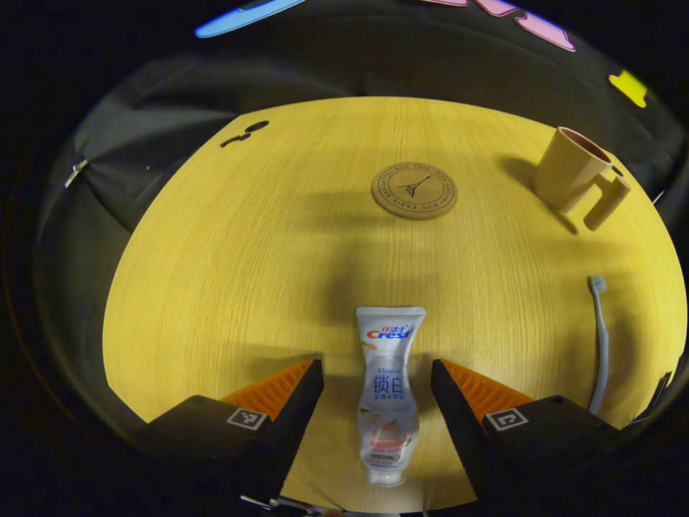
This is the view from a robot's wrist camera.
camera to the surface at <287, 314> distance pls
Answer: About 0.176 m
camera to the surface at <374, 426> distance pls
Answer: About 0.105 m
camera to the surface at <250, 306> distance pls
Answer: About 0.184 m
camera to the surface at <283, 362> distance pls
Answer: About 0.157 m
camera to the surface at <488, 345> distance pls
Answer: About 0.138 m
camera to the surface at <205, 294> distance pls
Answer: About 0.197 m
